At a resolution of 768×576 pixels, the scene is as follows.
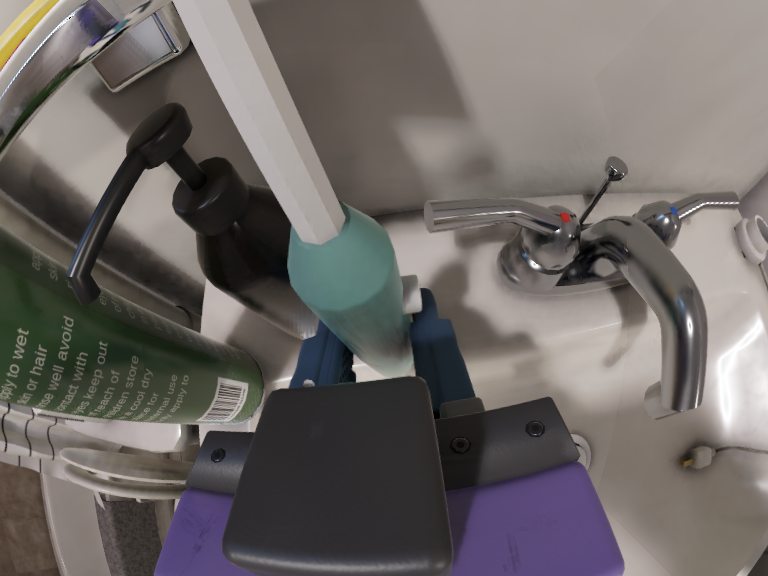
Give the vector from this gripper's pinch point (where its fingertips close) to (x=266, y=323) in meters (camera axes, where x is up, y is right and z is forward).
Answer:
(-0.012, -0.089, 0.069)

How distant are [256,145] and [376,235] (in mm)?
35

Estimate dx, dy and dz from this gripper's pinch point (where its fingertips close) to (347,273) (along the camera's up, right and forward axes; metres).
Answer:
(0.018, -0.006, -0.097)

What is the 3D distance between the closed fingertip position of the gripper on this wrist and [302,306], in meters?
0.043

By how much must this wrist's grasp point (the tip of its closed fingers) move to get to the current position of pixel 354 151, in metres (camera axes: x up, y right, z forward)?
(0.101, -0.017, 0.026)

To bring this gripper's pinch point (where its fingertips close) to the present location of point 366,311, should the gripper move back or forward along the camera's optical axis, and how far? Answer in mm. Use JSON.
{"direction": "back", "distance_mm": 86}

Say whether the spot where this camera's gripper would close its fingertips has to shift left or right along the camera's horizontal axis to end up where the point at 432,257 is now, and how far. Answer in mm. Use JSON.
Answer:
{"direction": "right", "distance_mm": 38}

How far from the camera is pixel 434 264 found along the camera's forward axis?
9.01 inches

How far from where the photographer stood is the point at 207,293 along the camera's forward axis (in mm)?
244

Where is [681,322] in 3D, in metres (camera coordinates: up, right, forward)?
(-0.017, 0.147, 0.104)

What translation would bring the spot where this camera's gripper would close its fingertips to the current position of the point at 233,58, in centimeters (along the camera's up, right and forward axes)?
(3.8, -1.4, -13.5)

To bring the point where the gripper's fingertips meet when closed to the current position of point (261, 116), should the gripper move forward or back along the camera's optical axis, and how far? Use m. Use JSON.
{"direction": "back", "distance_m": 0.127}

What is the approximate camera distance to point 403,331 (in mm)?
110

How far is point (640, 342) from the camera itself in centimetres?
23.6

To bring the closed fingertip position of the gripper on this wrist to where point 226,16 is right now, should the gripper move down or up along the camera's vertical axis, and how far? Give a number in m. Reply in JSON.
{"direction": "up", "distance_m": 0.041}

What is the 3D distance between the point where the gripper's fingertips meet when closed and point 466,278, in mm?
92

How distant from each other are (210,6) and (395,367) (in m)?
0.151

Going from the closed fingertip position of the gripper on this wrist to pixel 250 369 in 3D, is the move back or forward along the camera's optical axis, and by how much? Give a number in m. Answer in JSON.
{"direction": "forward", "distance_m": 0.038}

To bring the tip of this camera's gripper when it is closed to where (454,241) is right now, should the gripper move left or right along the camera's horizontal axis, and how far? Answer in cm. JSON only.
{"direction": "right", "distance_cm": 5.6}
